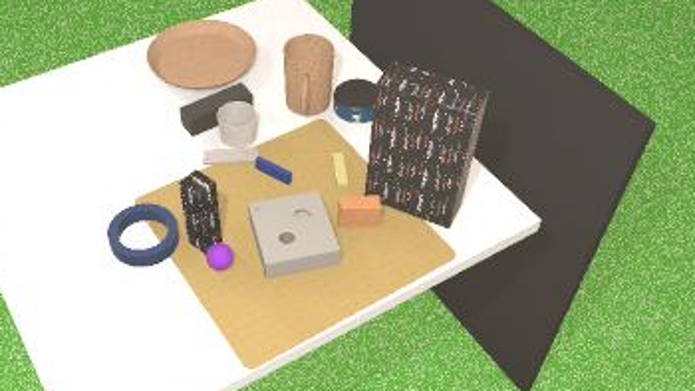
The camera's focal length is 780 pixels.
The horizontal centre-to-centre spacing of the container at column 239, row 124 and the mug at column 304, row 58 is 146mm.
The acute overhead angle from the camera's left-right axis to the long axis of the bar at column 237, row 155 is 6°.
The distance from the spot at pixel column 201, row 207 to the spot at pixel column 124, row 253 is 143mm.
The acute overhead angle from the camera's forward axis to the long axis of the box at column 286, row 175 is 61°.
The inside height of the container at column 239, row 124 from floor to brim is 44mm.
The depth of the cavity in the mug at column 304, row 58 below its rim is 109mm.
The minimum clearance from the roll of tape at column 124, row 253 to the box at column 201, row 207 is 14mm.
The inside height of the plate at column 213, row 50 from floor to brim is 18mm.
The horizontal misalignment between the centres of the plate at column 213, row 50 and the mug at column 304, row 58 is 222mm.
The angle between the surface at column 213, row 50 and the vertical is 90°.
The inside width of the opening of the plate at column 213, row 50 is 197mm.
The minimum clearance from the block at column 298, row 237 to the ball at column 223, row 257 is 38mm.
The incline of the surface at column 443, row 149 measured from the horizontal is 90°.
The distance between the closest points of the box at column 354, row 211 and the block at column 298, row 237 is 19mm.
